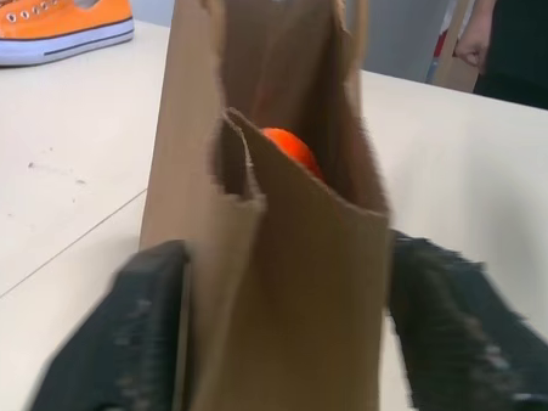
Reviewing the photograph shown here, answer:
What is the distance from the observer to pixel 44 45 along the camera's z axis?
0.544 meters

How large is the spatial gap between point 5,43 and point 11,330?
0.406 meters

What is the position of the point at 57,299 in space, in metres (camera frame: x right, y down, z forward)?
(-0.112, 0.049, 0.243)

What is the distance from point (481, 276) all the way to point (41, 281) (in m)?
0.237

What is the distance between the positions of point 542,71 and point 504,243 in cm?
73.2

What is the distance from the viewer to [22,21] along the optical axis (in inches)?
21.08

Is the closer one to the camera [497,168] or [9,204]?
[9,204]

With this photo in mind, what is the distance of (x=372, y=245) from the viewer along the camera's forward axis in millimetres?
79

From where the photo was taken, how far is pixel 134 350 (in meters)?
0.063

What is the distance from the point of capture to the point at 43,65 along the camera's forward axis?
0.551 meters

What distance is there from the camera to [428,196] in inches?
15.34

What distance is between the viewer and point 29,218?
0.300m

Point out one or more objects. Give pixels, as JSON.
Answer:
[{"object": "orange plush toy", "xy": [289, 148]}]

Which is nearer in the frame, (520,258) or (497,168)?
(520,258)

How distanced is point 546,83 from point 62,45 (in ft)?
2.767

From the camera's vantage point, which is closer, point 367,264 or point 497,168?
point 367,264

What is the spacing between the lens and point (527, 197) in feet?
1.346

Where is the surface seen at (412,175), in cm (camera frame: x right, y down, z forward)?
(11.7, -2.5, 42.0)
